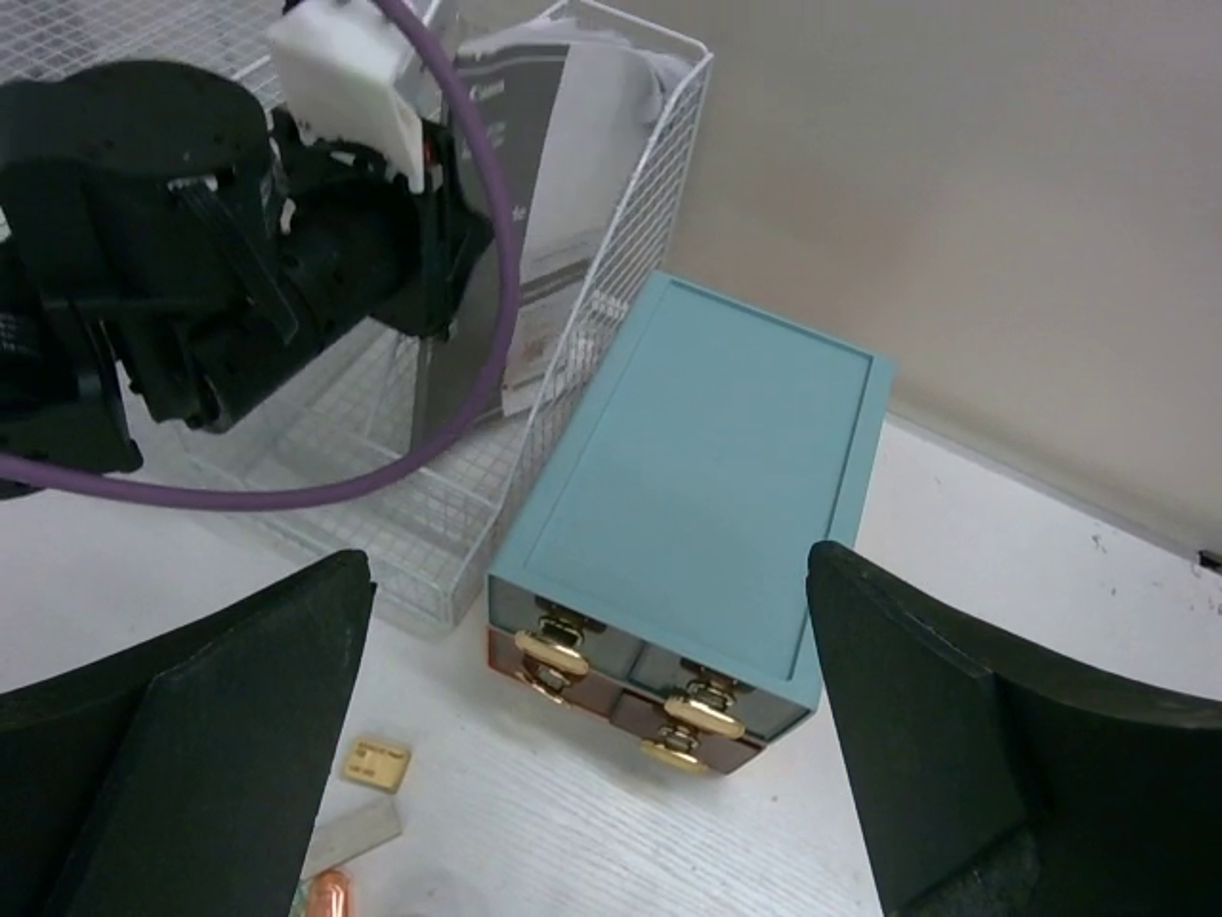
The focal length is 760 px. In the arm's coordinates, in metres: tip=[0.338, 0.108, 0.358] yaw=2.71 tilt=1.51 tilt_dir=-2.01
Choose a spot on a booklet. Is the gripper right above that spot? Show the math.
Booklet: pixel (526, 172)
Going straight down, the gripper lands at: (521, 857)
Error right in the picture: about -0.027 m
Error up in the picture: about 0.281 m
Picture right, in the arm's axes = (cos(yaw), sin(yaw)) = (cos(2.71), sin(2.71)) = (-0.908, 0.418)
Picture up, in the arm's axes = (-sin(yaw), cos(yaw)) = (-0.418, -0.908)
Move = error right * picture right + error up * picture up = -0.027 * (-0.908, 0.418) + 0.281 * (-0.418, -0.908) = (-0.093, -0.266) m
Goal = tip + move = (0.338, 0.108) + (-0.093, -0.266) = (0.245, -0.158) m
Length of the move = sqrt((-0.093)^2 + (-0.266)^2) = 0.282 m
Lined up (within 0.02 m)? 0.282 >= 0.02, so no
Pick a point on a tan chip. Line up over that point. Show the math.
Tan chip: pixel (377, 767)
Going straight down, the gripper lands at: (521, 857)
Error right in the picture: about -0.084 m
Error up in the picture: about 0.042 m
Picture right, in the arm's axes = (cos(yaw), sin(yaw)) = (cos(2.71), sin(2.71)) = (-0.908, 0.418)
Picture up, in the arm's axes = (-sin(yaw), cos(yaw)) = (-0.418, -0.908)
Move = error right * picture right + error up * picture up = -0.084 * (-0.908, 0.418) + 0.042 * (-0.418, -0.908) = (0.059, -0.073) m
Goal = tip + move = (0.338, 0.108) + (0.059, -0.073) = (0.397, 0.035) m
Length of the move = sqrt(0.059^2 + (-0.073)^2) = 0.094 m
Lined up before moving (within 0.02 m)? 0.094 >= 0.02, so no
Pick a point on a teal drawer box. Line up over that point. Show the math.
Teal drawer box: pixel (707, 459)
Going straight down, the gripper lands at: (521, 857)
Error right in the picture: about 0.081 m
Error up in the picture: about 0.168 m
Picture right, in the arm's axes = (cos(yaw), sin(yaw)) = (cos(2.71), sin(2.71)) = (-0.908, 0.418)
Picture up, in the arm's axes = (-sin(yaw), cos(yaw)) = (-0.418, -0.908)
Move = error right * picture right + error up * picture up = 0.081 * (-0.908, 0.418) + 0.168 * (-0.418, -0.908) = (-0.144, -0.119) m
Goal = tip + move = (0.338, 0.108) + (-0.144, -0.119) = (0.194, -0.011) m
Length of the move = sqrt((-0.144)^2 + (-0.119)^2) = 0.187 m
Lined up before moving (within 0.02 m)? 0.187 >= 0.02, so no
